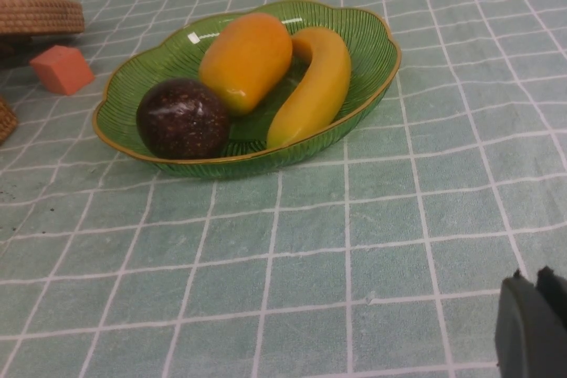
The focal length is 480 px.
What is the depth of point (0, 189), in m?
0.386
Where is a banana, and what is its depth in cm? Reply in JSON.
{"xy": [311, 106], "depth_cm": 33.7}
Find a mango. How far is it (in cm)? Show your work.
Location: (245, 61)
Edge pixels: (219, 34), (275, 85)
Apparent span = √((275 − 219)² + (85 − 34)²) = 76 px
True span ≈ 6.1 cm
Depth = focal length × true span / apparent span = 480 × 6.1 / 76 = 38.5 cm
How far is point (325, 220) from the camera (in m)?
0.307
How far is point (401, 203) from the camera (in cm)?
30.9
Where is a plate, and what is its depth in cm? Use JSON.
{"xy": [171, 61], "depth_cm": 44.9}
